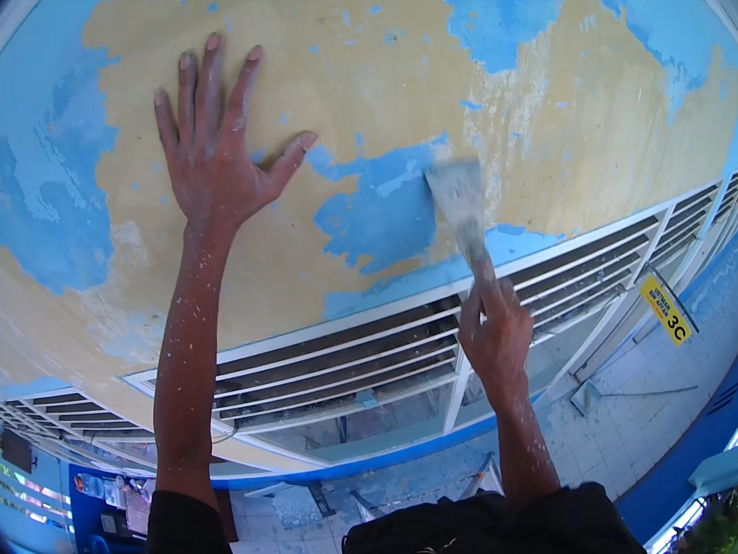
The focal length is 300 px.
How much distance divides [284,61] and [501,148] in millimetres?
260

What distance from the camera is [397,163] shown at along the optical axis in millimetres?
302

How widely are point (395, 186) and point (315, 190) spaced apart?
0.088 meters

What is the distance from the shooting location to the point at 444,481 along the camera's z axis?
2.463 m

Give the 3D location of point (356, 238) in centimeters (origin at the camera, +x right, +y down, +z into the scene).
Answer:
(-1.5, -4.8, 36.7)

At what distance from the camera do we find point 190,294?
0.252 m

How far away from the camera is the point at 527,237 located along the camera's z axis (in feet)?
1.477

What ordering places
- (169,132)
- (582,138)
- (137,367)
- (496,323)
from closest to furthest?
(169,132) < (496,323) < (582,138) < (137,367)

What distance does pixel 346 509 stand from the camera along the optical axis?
245.5cm

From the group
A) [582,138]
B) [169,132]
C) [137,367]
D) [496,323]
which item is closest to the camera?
[169,132]

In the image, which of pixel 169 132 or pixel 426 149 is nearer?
pixel 169 132

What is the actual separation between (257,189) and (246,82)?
9.8 centimetres

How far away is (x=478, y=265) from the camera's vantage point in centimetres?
31.3

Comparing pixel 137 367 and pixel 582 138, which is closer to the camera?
pixel 582 138

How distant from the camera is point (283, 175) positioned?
256 millimetres

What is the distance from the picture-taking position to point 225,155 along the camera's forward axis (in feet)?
0.699

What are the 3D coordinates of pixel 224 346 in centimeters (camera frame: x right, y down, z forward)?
(-25.0, 12.0, 46.6)

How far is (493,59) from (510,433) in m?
0.430

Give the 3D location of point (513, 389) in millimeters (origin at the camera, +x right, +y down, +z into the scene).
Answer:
(167, 132, 303)

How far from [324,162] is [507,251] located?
331mm

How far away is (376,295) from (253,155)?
275mm

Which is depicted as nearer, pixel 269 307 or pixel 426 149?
pixel 426 149

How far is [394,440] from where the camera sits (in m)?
1.657
